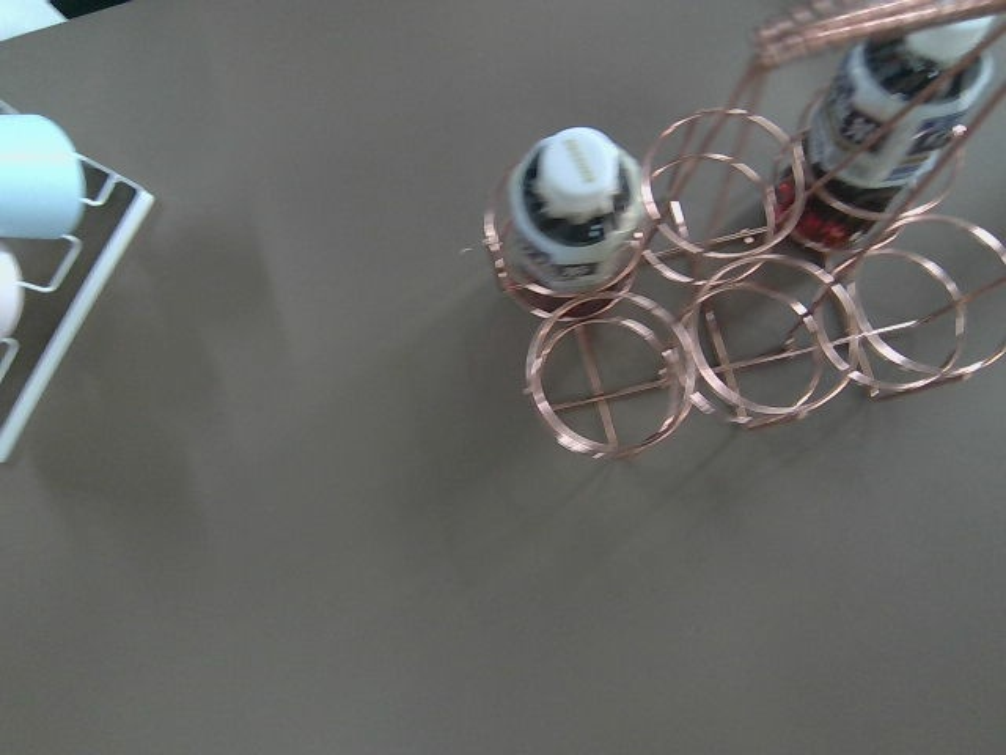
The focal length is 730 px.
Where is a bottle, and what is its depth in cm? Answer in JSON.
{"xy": [574, 187], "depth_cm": 36.2}
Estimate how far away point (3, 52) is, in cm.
59.4
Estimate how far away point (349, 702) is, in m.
0.50
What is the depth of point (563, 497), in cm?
50.5
